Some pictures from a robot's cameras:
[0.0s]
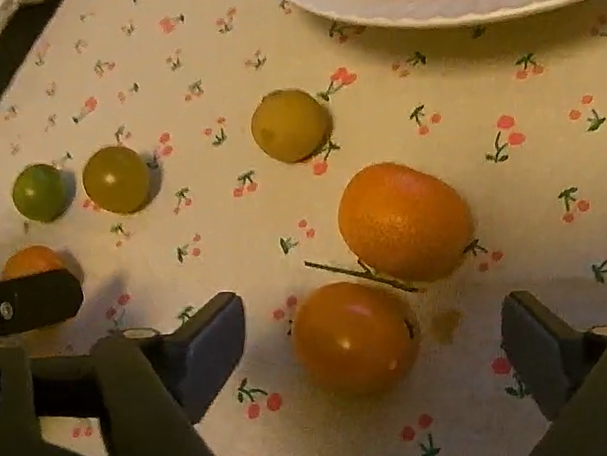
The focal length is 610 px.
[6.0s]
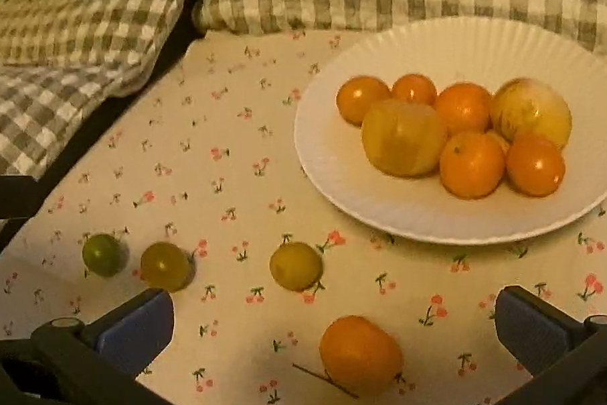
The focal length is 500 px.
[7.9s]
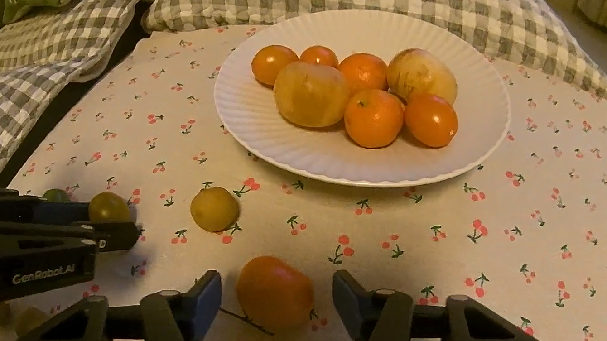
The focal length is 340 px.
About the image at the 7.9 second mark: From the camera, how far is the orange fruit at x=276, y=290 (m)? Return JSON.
{"result_m": 0.148}
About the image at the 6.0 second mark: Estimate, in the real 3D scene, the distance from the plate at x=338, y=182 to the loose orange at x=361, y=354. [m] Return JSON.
{"result_m": 0.101}
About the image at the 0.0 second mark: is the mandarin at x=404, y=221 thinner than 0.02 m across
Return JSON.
{"result": false}
